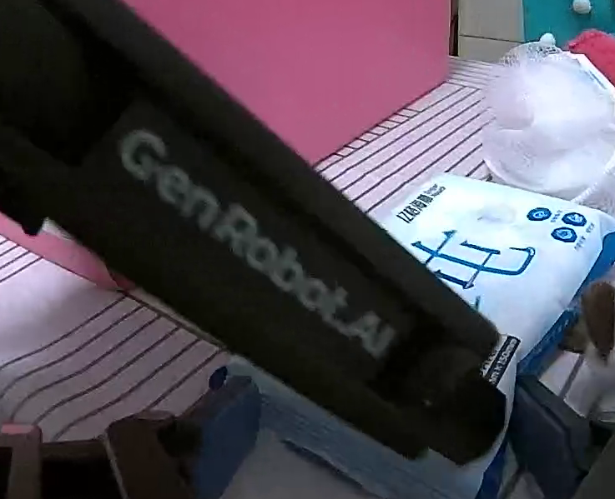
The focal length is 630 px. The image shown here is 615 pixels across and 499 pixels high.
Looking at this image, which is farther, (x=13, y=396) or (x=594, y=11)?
(x=594, y=11)

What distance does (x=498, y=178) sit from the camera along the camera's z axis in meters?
0.233

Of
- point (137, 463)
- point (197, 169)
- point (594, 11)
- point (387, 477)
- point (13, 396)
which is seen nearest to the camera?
point (197, 169)

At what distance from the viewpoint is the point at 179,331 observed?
20.0cm

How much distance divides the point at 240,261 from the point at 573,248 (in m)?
0.142

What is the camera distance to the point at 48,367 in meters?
0.187

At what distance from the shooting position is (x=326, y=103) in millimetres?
303

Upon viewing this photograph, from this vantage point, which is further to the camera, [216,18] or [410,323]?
[216,18]

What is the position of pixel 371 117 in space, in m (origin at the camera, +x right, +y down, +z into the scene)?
(0.035, -0.074, 0.339)

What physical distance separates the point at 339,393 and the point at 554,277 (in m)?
0.114

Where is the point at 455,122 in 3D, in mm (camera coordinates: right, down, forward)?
(81, -72, 336)

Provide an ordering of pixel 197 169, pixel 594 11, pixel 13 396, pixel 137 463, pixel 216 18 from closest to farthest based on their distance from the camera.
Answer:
pixel 197 169 < pixel 137 463 < pixel 13 396 < pixel 216 18 < pixel 594 11

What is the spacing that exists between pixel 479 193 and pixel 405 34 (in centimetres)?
16.7

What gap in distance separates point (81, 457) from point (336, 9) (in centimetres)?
24.8

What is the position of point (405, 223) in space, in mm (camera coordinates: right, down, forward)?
(33, -9, 207)

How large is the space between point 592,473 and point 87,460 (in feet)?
0.255

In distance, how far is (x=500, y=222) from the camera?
194 mm

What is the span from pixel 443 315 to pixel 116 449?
54 millimetres

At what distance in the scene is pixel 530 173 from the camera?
0.718ft

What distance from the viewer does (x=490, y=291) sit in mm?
168

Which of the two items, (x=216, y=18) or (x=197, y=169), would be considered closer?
(x=197, y=169)

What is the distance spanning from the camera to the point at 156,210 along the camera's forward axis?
0.059 meters

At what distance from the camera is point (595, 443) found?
9.7cm
